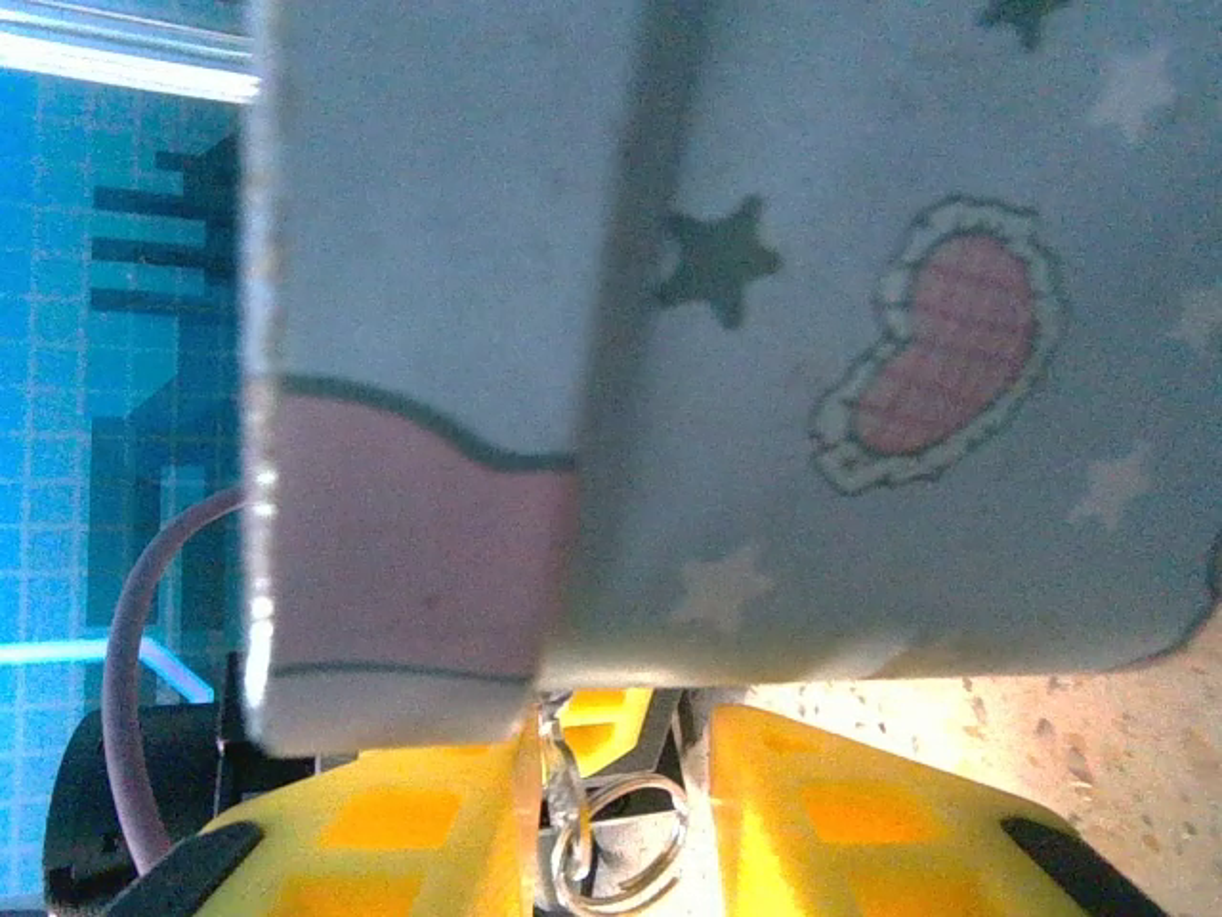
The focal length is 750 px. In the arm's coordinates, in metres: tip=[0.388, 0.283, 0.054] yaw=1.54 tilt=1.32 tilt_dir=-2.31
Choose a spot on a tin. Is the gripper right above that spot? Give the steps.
Tin: pixel (858, 285)
Spot straight below the gripper: (907, 727)
Gap right in the image ≈ 0.060 m (measured parallel to the ground, though from here the point appears left of the landing spot)
Gap up in the image ≈ 0.033 m
Image right, in the arm's axes = (cos(yaw), sin(yaw)) = (cos(1.54), sin(1.54)) = (0.031, 1.000)
Image up, in the arm's axes = (-sin(yaw), cos(yaw)) = (-1.000, 0.031)
Move = gap right × image right + gap up × image up = 0.060 × (0.031, 1.000) + 0.033 × (-1.000, 0.031) = (-0.031, 0.061) m
Target = tip + move = (0.388, 0.283) + (-0.031, 0.061) = (0.357, 0.344) m
Distance to move = √((-0.031)² + 0.061²) = 0.068 m
Lined up (within 0.02 m)? 0.068 ≥ 0.02, so no
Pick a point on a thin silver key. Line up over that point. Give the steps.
Thin silver key: pixel (556, 755)
Spot straight below the gripper: (907, 727)
Gap right in the image ≈ -0.045 m
Gap up in the image ≈ -0.007 m
Image right, in the arm's axes = (cos(yaw), sin(yaw)) = (cos(1.54), sin(1.54)) = (0.031, 1.000)
Image up, in the arm's axes = (-sin(yaw), cos(yaw)) = (-1.000, 0.031)
Move = gap right × image right + gap up × image up = -0.045 × (0.031, 1.000) + (-0.007) × (-1.000, 0.031) = (0.006, -0.045) m
Target = tip + move = (0.388, 0.283) + (0.006, -0.045) = (0.394, 0.238) m
Distance to move = √(0.006² + (-0.045)²) = 0.045 m
Lined up before moving (within 0.02 m)? 0.045 ≥ 0.02, so no
